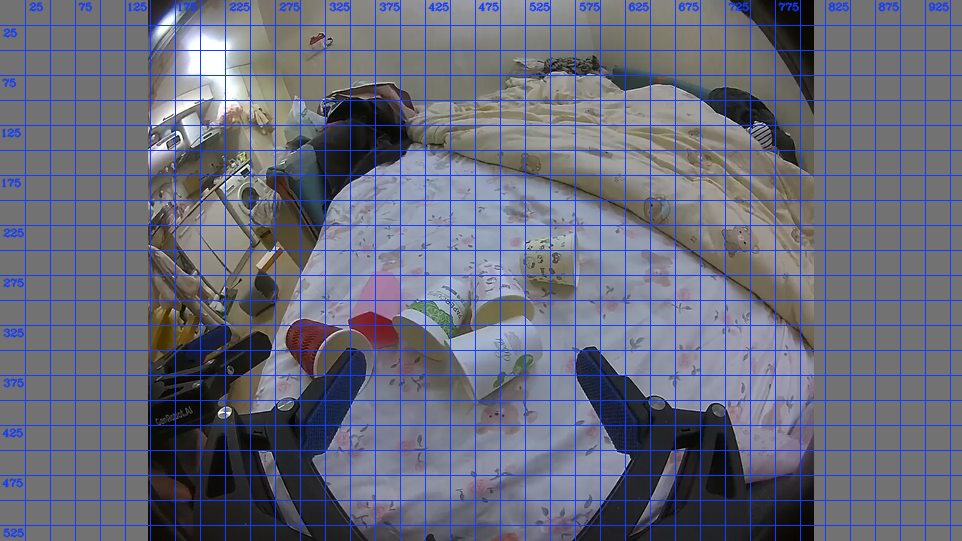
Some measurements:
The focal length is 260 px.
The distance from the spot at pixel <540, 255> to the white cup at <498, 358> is 14.6 cm.
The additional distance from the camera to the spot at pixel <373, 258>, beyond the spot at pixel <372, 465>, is 25.2 cm.
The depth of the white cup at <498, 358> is 22.0 cm.
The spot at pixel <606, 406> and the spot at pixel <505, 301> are 18.0 cm apart.
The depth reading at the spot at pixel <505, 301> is 25.4 cm.
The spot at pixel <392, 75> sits 120.6 cm from the camera.
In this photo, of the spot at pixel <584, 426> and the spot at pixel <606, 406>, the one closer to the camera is the spot at pixel <606, 406>.
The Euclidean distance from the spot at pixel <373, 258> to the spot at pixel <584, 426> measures 42.7 cm.
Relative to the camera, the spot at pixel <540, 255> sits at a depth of 30.8 cm.
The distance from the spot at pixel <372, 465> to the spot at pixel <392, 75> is 183.5 cm.
